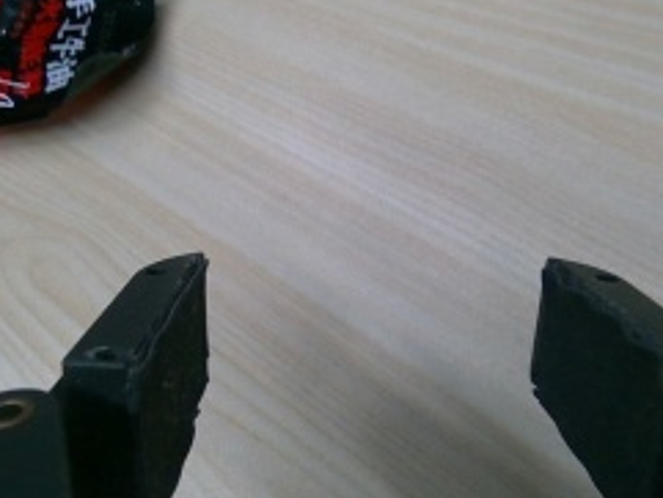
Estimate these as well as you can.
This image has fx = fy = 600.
In camera coordinates, the point at 213,83 has a depth of 7.2 in.
Relative to the camera, the point at 661,251 sits at a depth of 5.3 in.
Seen from the camera, the point at 463,155 lies at a depth of 6.1 in.
Comparing how far the point at 235,67 and the point at 546,147 are from the camera, the farther is the point at 235,67.
